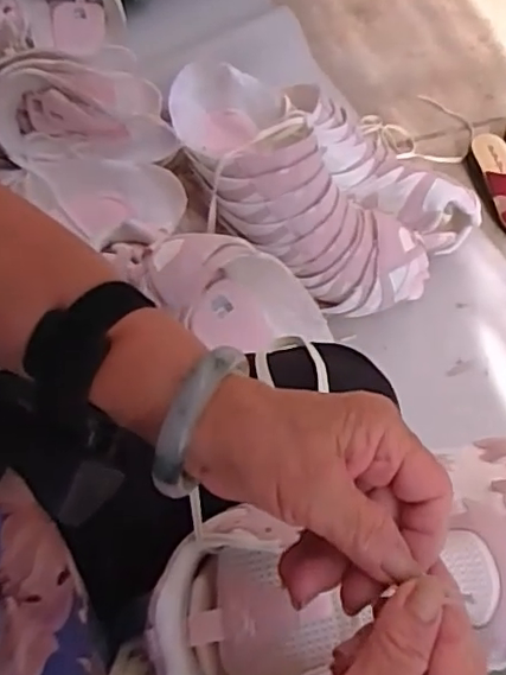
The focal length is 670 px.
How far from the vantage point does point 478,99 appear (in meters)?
1.143

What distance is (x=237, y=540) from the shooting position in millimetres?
397

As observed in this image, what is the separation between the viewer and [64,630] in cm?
39.1

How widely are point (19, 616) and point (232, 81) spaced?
668mm

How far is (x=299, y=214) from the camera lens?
2.660 ft

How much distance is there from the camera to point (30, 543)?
39.8 cm

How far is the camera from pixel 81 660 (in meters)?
0.399

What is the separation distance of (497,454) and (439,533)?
30.8 centimetres

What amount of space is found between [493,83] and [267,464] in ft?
3.694

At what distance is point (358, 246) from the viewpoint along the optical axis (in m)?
0.855

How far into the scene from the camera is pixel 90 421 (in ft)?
1.040

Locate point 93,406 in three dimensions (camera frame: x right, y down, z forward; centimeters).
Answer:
(-6.9, 2.8, 31.0)

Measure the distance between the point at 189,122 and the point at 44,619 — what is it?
651 millimetres

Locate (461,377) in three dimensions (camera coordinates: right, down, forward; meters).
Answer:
(0.294, 0.050, 0.927)

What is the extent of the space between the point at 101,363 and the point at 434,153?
0.943m

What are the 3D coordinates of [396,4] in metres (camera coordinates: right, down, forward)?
(0.291, -0.675, 1.258)

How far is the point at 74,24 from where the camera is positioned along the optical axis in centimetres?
111.5

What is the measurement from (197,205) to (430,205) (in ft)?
1.043
